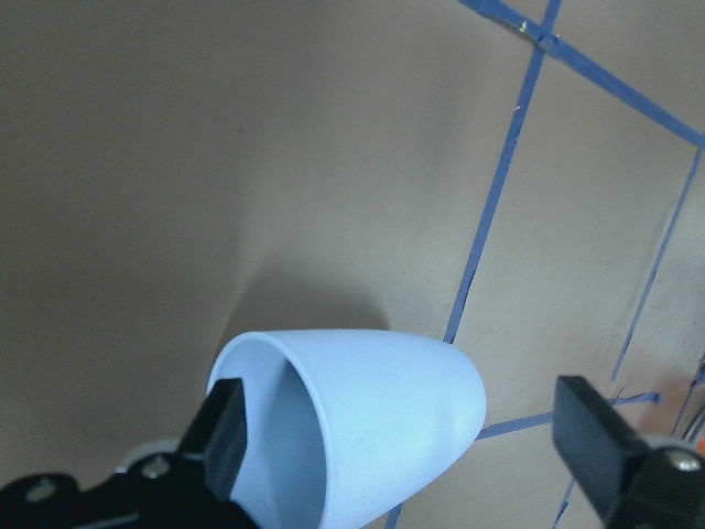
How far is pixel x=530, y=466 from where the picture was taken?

15 inches

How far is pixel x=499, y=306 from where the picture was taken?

12 inches

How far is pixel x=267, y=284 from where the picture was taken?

8 inches

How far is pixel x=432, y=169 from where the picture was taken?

9 inches

